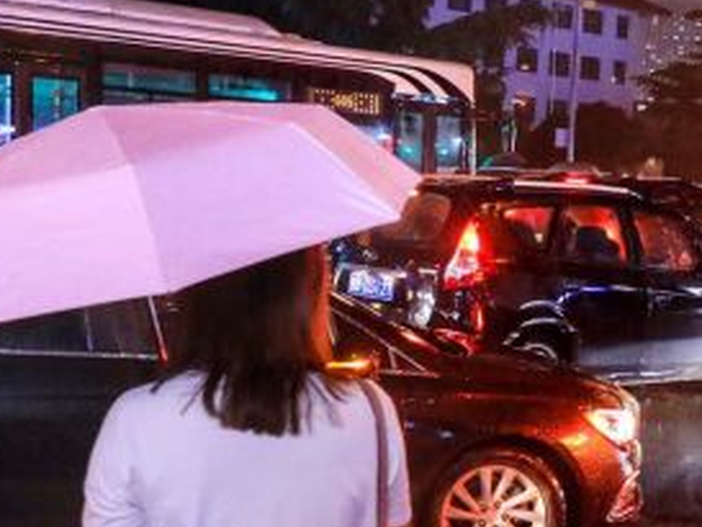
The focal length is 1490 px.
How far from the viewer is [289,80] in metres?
19.0

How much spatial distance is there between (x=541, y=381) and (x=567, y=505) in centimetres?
62

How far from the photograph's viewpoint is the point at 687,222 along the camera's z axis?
12.4m

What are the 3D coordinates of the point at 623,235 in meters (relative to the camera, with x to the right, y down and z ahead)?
(2.19, -0.23, 11.86)

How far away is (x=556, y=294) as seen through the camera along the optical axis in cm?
1136

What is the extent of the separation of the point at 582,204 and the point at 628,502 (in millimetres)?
4703

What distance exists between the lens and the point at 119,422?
2487 mm

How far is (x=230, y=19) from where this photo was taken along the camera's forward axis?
19.6 meters

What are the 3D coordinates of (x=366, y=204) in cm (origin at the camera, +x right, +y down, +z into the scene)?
(3, -10, 257)

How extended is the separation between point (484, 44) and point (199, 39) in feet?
62.9

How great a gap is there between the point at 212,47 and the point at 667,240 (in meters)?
7.49

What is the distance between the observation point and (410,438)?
6.81 meters

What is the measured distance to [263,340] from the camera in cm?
246

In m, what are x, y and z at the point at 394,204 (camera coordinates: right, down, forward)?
(0.08, -0.11, 2.69)

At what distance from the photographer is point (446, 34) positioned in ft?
119

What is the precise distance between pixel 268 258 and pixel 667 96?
53410mm

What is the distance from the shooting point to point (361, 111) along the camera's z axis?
19.7m

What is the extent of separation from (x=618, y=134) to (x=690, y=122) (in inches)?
429
